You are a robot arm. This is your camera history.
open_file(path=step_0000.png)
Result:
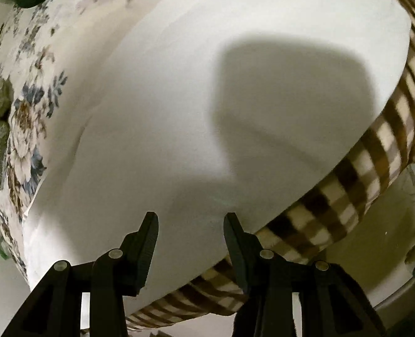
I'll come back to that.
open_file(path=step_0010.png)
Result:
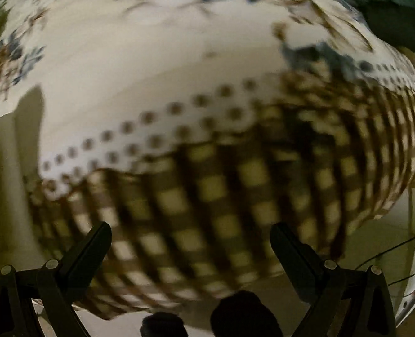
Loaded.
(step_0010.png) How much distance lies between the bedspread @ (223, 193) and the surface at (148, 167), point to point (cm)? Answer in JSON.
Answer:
{"result_cm": 6.1}
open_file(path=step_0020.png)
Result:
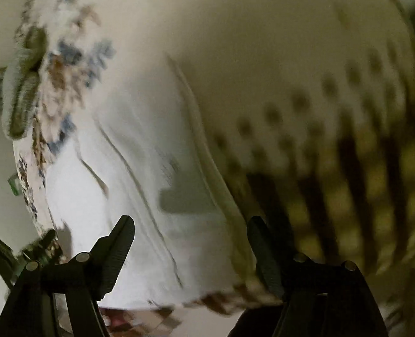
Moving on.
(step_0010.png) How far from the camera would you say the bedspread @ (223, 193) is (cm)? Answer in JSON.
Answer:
{"result_cm": 14.2}
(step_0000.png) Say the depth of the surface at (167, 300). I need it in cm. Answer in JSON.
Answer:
{"result_cm": 17.7}
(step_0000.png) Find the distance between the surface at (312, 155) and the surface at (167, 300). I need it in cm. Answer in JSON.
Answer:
{"result_cm": 20.6}
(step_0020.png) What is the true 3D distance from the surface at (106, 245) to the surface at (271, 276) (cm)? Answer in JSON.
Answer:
{"result_cm": 7.7}
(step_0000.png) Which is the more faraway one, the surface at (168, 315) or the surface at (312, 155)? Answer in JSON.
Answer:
{"result": "surface at (168, 315)"}
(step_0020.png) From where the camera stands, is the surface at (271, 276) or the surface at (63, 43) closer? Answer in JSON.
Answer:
{"result": "surface at (271, 276)"}
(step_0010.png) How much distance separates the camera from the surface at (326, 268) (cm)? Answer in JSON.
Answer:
{"result_cm": 6.1}
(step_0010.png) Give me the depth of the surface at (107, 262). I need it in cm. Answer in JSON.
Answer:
{"result_cm": 15.1}
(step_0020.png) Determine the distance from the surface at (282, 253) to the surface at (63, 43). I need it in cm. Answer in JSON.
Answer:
{"result_cm": 42.3}
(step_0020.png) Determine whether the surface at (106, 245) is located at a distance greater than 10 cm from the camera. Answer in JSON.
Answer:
{"result": false}
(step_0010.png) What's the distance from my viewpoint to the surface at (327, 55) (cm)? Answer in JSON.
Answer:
{"result_cm": 14.4}
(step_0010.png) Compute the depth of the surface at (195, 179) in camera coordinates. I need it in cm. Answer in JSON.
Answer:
{"result_cm": 14.3}
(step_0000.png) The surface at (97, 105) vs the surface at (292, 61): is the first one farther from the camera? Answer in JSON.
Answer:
{"result": true}
